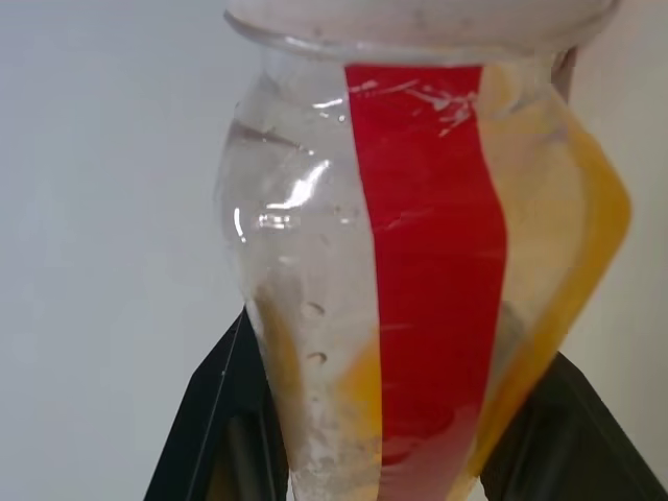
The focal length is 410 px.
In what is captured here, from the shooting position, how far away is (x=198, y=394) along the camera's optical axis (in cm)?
6.6

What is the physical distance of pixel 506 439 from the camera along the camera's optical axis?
0.231 feet

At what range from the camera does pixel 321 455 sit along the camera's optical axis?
71 millimetres

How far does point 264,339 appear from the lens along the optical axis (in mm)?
73

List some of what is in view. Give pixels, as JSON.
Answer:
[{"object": "drink", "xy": [585, 251]}]

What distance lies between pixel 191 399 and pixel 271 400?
1.3 centimetres

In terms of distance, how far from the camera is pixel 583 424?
64mm

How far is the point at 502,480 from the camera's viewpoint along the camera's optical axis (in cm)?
7.0

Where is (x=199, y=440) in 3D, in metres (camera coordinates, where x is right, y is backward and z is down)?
(-0.020, -0.059, 0.027)

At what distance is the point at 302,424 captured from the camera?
0.070 metres

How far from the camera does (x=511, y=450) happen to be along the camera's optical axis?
7.0 cm

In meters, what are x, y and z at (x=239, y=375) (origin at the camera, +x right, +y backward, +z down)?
(-0.016, -0.067, 0.020)
